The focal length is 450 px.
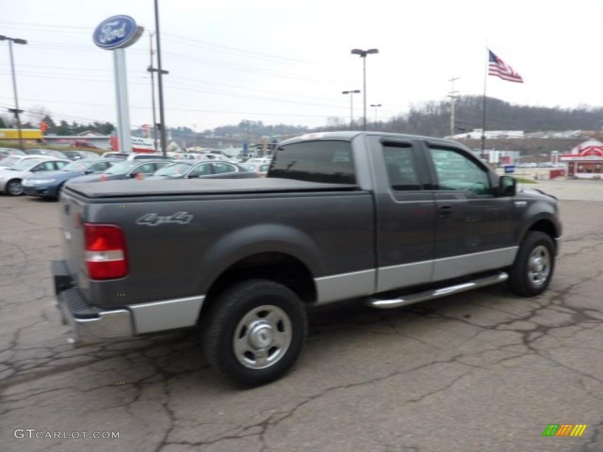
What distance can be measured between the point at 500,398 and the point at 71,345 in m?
3.67

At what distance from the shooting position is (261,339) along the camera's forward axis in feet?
10.9

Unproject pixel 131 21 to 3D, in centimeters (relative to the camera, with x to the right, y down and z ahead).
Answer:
(-1233, -1480, 3269)

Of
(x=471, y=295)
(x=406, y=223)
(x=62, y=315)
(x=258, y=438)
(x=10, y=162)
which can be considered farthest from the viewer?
(x=10, y=162)

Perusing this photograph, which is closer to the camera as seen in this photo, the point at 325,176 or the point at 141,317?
the point at 141,317

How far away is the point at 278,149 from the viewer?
5.33m

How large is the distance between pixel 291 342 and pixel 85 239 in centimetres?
165

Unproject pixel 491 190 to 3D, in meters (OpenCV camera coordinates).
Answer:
(2.07, -0.38, 4.91)

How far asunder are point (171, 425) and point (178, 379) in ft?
2.12

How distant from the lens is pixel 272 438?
9.11ft

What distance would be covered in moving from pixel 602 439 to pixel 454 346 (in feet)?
4.73

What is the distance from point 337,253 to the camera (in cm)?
368

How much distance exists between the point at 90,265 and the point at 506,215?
417cm

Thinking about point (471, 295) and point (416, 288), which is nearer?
point (416, 288)

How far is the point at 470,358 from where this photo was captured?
12.6ft

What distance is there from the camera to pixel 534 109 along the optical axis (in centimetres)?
7019

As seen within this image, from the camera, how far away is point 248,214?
322 cm

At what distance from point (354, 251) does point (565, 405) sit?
1.83 metres

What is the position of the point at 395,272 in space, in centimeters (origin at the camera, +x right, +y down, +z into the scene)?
(84, 42, 406)

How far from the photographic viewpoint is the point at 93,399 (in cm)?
327

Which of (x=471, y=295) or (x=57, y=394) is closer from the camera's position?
(x=57, y=394)

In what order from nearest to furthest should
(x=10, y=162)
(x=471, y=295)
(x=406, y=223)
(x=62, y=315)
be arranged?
(x=62, y=315), (x=406, y=223), (x=471, y=295), (x=10, y=162)

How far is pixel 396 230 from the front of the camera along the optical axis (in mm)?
4000
